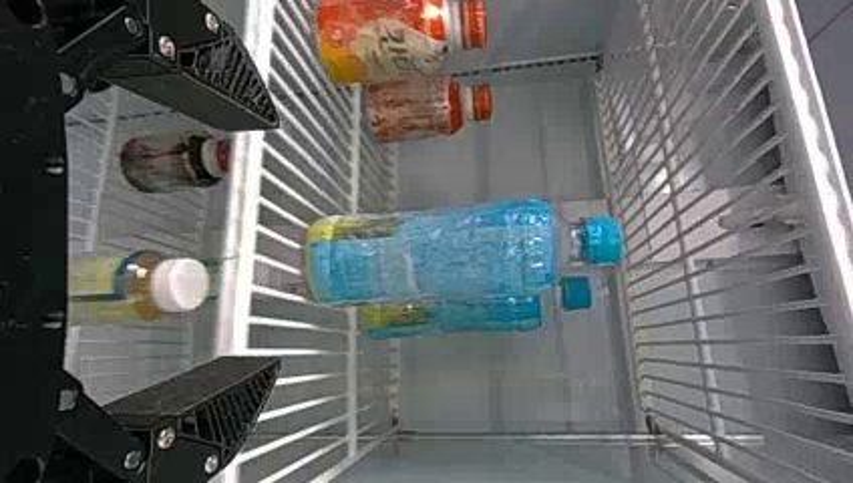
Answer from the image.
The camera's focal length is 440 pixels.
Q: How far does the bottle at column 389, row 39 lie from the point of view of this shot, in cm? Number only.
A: 32.1
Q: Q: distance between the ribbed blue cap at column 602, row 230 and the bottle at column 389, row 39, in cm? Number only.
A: 20.4
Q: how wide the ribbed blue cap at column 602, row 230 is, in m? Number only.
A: 0.024
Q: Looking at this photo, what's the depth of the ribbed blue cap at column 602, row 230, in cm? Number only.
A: 28.0
